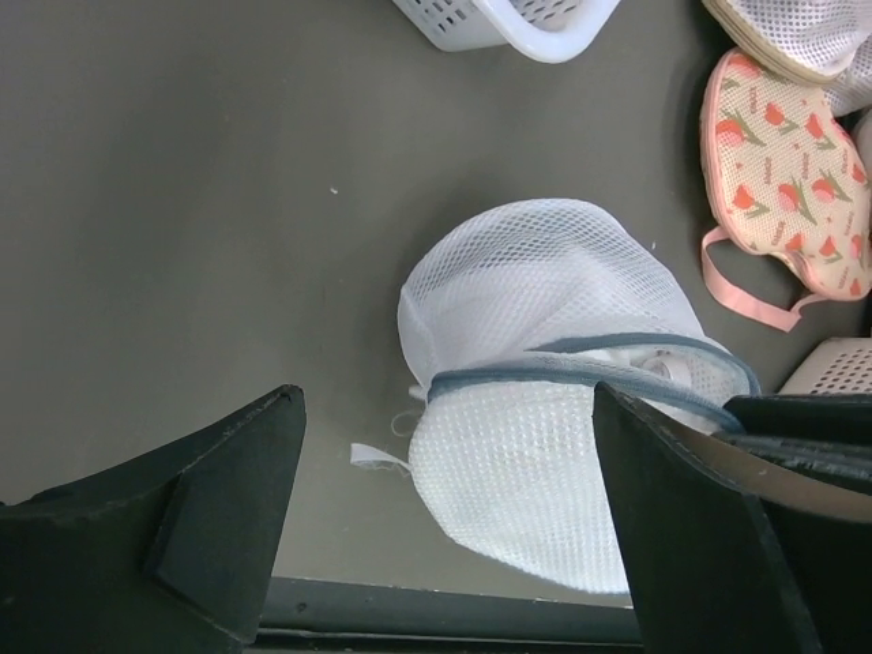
Question: Project the fingertip-to-laundry bag at (x=537, y=303) vector onto the approach axis: how long is it? A rough figure will do.
Answer: 87 mm

Question: how far do I still have to push forward to be even with the flowered pouch at (x=785, y=173)
A rough figure will do.
Answer: 309 mm

Question: Lateral offset, tool tip to the flowered pouch at (x=785, y=173)? A rough figure will do.
Answer: right 286 mm

Question: left or right of the jaws: the laundry bag at (x=537, y=303)
Answer: right

